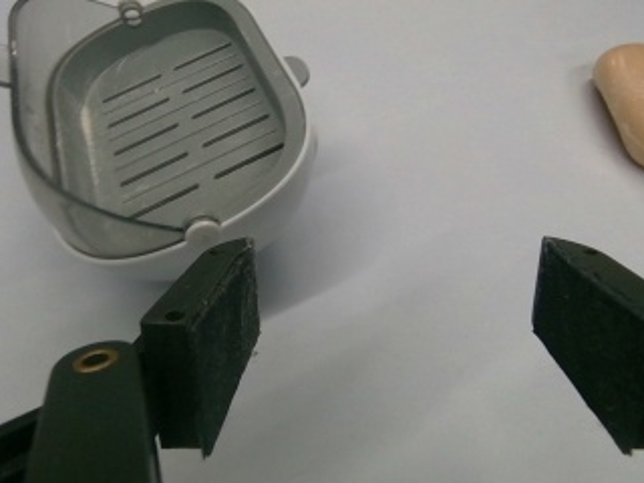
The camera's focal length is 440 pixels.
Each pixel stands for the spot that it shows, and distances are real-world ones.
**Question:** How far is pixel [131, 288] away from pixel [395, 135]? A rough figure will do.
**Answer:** about 135 mm

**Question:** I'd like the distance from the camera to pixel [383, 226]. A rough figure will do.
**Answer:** about 179 mm

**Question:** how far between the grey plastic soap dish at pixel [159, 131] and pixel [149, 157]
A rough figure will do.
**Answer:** about 12 mm

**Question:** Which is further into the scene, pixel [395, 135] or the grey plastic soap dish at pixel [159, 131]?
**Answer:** pixel [395, 135]

